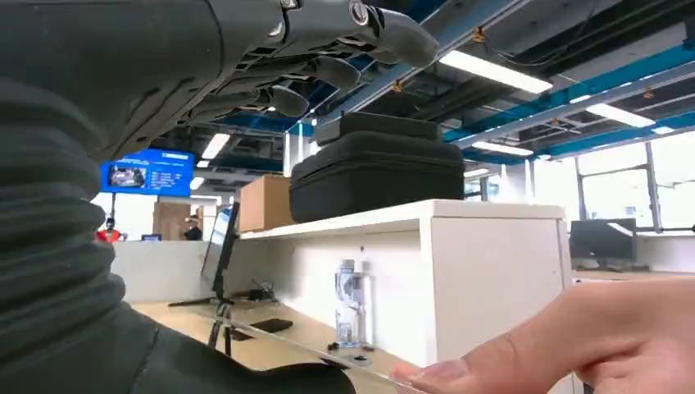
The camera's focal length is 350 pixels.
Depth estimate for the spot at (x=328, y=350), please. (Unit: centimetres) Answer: 69.1
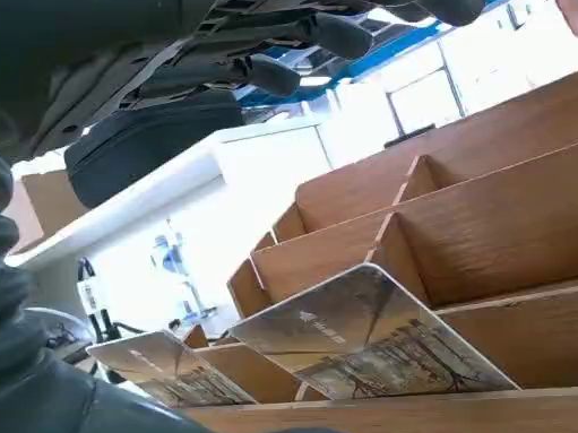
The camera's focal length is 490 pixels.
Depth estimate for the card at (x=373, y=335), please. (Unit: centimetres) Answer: 12.8
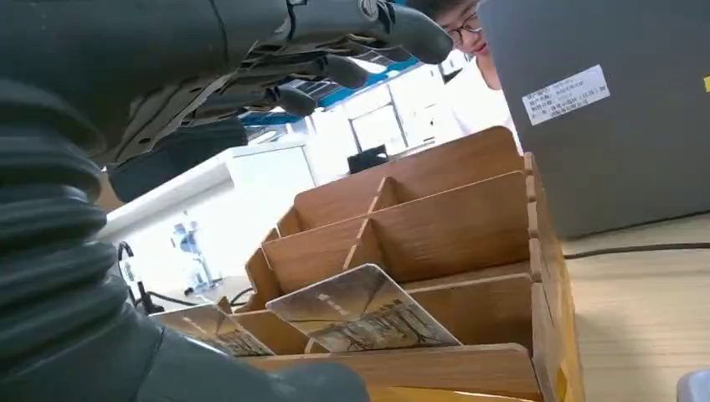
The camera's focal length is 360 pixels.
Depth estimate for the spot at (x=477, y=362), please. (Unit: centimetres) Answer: 14.1
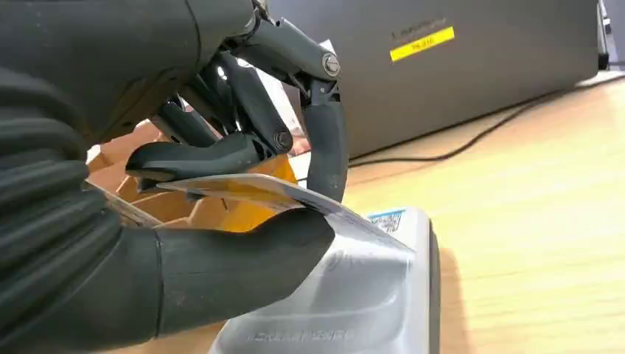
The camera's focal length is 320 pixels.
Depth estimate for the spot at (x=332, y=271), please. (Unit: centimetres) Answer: 15.2
